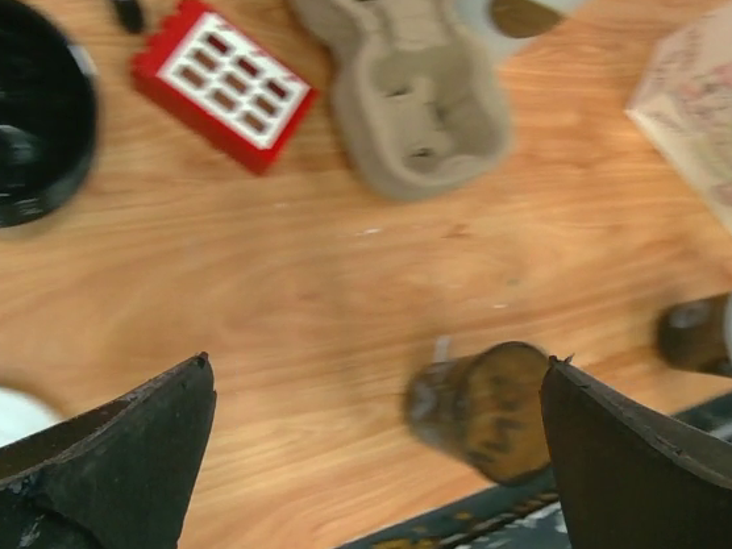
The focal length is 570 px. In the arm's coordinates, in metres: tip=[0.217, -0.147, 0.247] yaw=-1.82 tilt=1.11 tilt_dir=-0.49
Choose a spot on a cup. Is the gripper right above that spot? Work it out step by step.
Cup: at (475, 416)
Spot straight below the gripper: (215, 383)
Offset right in the image ≈ 0.129 m
Offset up in the image ≈ -0.018 m
Image right, in the arm's axes = (cos(yaw), sin(yaw)) = (cos(-1.82), sin(-1.82)) = (-0.247, -0.969)
Image up, in the arm's axes = (-sin(yaw), cos(yaw)) = (0.969, -0.247)
Move = offset right × image right + offset up × image up = 0.129 × (-0.247, -0.969) + (-0.018) × (0.969, -0.247) = (-0.049, -0.121) m
New position = tip + move = (0.217, -0.147) + (-0.049, -0.121) = (0.168, -0.268) m
Length of the move = √((-0.049)² + (-0.121)²) = 0.131 m
Lined up (within 0.02 m)? 0.131 ≥ 0.02, so no
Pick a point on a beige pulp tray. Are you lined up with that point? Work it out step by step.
Beige pulp tray: at (420, 107)
Spot straight below the gripper: (215, 383)
Offset right in the image ≈ 0.124 m
Offset up in the image ≈ 0.197 m
Image right, in the arm's axes = (cos(yaw), sin(yaw)) = (cos(-1.82), sin(-1.82)) = (-0.247, -0.969)
Image up, in the arm's axes = (-sin(yaw), cos(yaw)) = (0.969, -0.247)
Move = offset right × image right + offset up × image up = 0.124 × (-0.247, -0.969) + 0.197 × (0.969, -0.247) = (0.160, -0.169) m
New position = tip + move = (0.217, -0.147) + (0.160, -0.169) = (0.377, -0.316) m
Length of the move = √(0.160² + (-0.169)²) = 0.233 m
Lined up (within 0.02 m)? 0.233 ≥ 0.02, so no
